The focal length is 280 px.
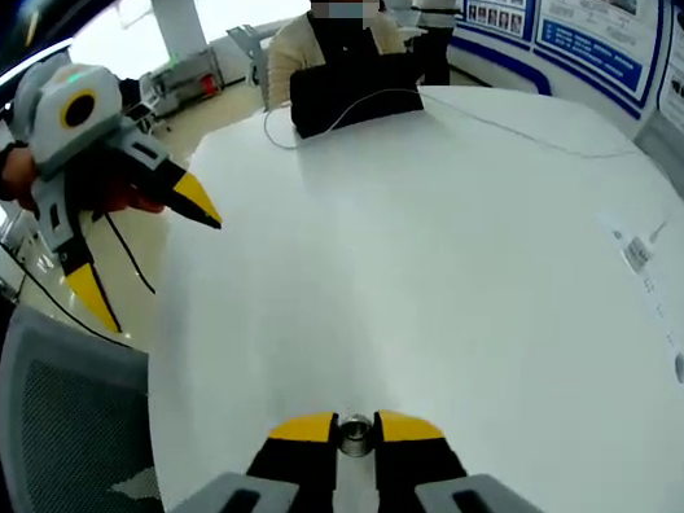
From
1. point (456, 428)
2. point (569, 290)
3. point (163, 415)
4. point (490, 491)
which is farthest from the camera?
point (569, 290)

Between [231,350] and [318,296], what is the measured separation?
9.1cm

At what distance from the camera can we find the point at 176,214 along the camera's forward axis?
34.1cm

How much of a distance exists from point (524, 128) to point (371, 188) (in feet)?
1.163

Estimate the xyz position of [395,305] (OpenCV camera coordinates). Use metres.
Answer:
(0.044, 0.040, 0.220)

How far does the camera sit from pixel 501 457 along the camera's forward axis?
0.432ft

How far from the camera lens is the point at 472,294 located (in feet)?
0.705

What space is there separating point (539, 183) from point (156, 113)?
461.7 centimetres

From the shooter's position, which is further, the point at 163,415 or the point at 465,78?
the point at 465,78

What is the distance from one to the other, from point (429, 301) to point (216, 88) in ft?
14.766

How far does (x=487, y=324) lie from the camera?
197 millimetres

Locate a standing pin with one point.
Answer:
(355,439)

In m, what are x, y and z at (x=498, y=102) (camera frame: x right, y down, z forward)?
(0.333, -0.351, 0.459)

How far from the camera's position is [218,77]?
316.9cm

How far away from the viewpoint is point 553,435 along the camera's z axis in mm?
129

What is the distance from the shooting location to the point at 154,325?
236 mm

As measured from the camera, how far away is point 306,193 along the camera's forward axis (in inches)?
12.52

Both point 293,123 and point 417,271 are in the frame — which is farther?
point 293,123
